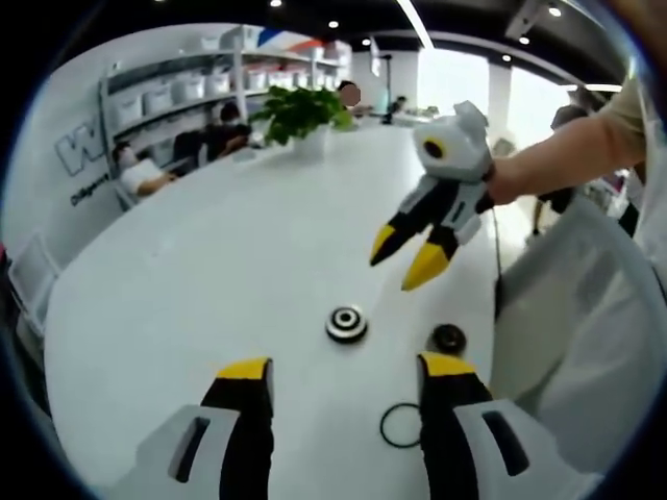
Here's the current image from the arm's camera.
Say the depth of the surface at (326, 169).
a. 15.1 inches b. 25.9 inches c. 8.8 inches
b

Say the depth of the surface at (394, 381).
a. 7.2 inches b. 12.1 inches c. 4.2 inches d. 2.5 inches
a

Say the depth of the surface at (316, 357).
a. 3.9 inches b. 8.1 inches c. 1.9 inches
b

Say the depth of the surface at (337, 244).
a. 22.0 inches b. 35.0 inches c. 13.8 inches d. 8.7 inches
c

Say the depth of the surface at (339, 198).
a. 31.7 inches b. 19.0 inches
b

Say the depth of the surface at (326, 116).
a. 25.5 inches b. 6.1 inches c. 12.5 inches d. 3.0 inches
a

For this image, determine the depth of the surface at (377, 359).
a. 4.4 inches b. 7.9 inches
b

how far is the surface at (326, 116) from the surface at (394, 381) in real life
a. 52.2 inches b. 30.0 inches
b

